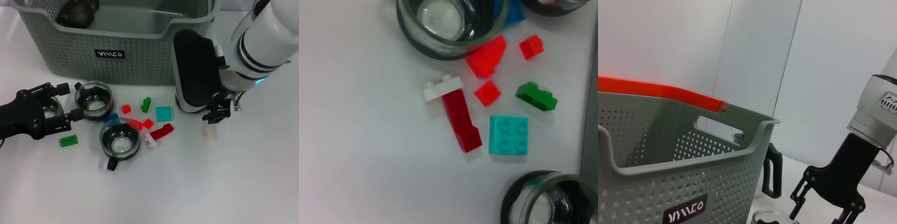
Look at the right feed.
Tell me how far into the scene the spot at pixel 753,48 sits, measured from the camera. 0.775 m
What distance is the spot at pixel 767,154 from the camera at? 0.567 m
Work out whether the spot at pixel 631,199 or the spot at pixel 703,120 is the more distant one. The spot at pixel 703,120
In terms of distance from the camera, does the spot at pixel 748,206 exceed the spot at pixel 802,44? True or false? False
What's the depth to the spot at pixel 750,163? 0.370 m
